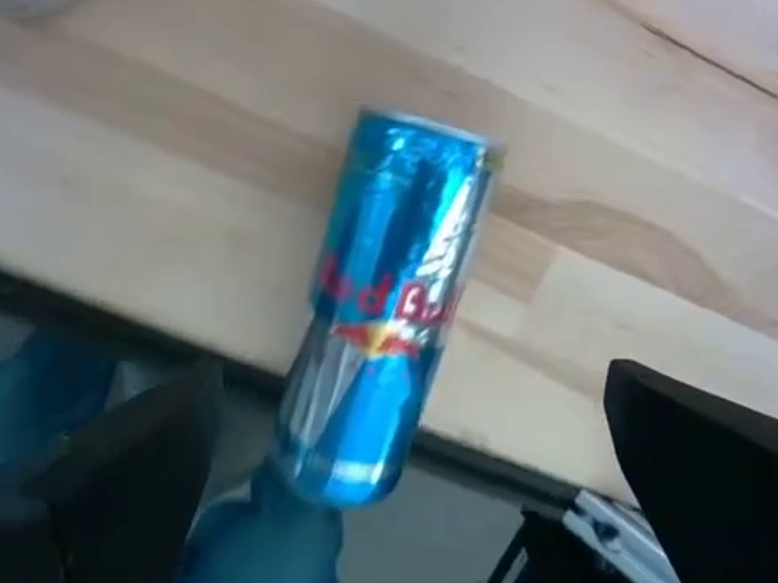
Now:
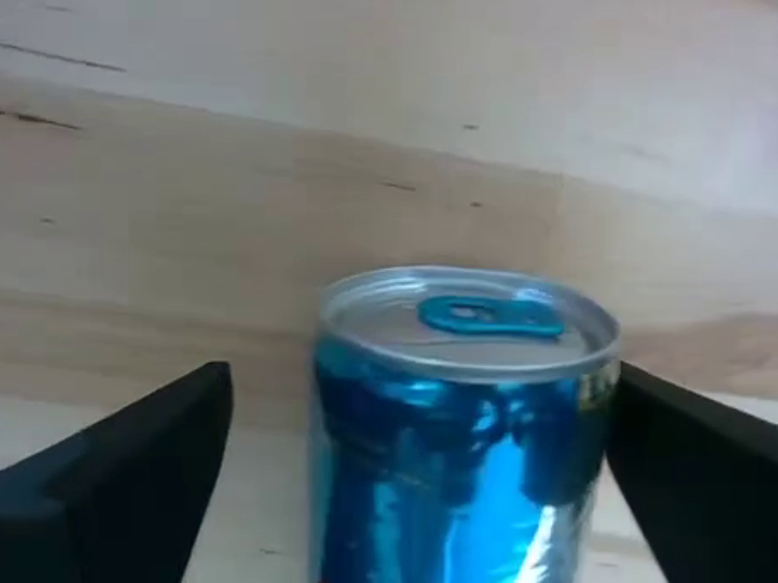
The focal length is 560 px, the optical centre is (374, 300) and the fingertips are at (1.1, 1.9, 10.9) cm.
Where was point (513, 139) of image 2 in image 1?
[483, 61]
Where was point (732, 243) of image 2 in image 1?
[592, 154]
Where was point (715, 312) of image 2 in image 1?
[576, 194]
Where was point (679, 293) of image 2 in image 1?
[556, 177]
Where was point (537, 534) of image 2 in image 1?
[449, 217]
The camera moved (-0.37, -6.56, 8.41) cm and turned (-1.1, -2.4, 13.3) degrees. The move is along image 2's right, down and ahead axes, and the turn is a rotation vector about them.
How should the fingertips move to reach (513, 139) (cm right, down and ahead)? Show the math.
In image 1: (483, 61)
Lens distortion: small
Without the rotation = (483, 61) rotated by (1.1, 2.4, -13.3) degrees = (448, 25)
Shift in y = 25 - 139 = -114 px
Pixels from centre = 25 - 300 = -275 px
Depth = (focal length * move down - pixels from centre * move ahead) / shift = (560 * (-6.56) - (-275) * 8.41) / (-114) = (-3673.6 - (-2312.75)) / (-114) = -1360.85 / (-114) = 11.9 cm
Right of the camera = (x - centre x) * depth / focal length = (513 - 374) * 11.9 / 560 = 3.0 cm
Down from the camera = (y - centre y) * depth / focal length = (139 - 300) * 11.9 / 560 = -3.4 cm
From the fingertips = (right, down, depth) - fingertips = (3.0, -3.4, 11.9) - (1.1, 1.9, 10.9) = (1.9, -5.3, 1.0) cm
Would the fingertips close on that exact spot? no
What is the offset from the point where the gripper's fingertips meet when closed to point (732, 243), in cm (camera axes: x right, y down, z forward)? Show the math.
In image 1: (592, 154)
Lens distortion: small
Without the rotation = (592, 154) rotated by (1.1, 2.4, -13.3) degrees = (579, 90)
Shift in x = 579 - 732 = -153 px
Pixels from centre = 579 - 374 = 205 px
Depth = (focal length * move right - pixels from centre * move ahead) / shift = (560 * (-0.37) - 205 * 8.41) / (-153) = (-207.2 - 1724.05) / (-153) = -1931.25 / (-153) = 12.6 cm
Right of the camera = (x - centre x) * depth / focal length = (732 - 374) * 12.6 / 560 = 8.1 cm
Down from the camera = (y - centre y) * depth / focal length = (243 - 300) * 12.6 / 560 = -1.3 cm
From the fingertips = (right, down, depth) - fingertips = (8.1, -1.3, 12.6) - (1.1, 1.9, 10.9) = (7.0, -3.2, 1.7) cm
Would the fingertips close on that exact spot? no
